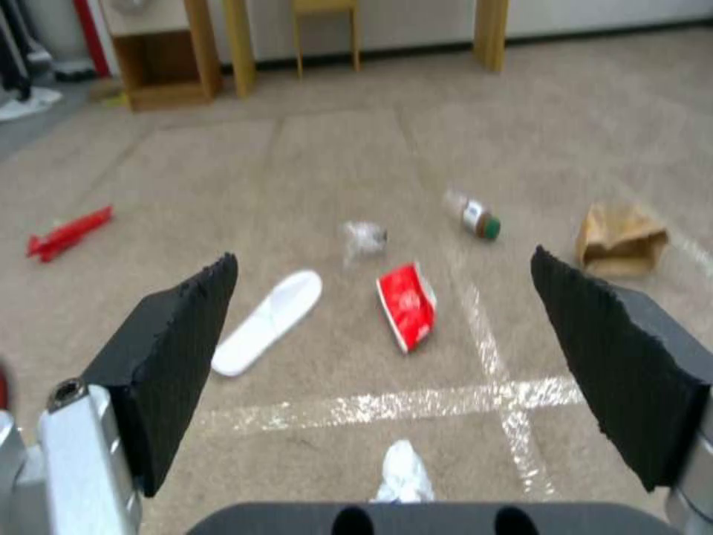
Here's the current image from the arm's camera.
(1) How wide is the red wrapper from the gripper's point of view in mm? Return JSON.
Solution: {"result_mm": 102}
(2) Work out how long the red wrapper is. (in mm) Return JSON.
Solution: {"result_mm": 152}
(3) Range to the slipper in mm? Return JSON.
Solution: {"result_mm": 759}
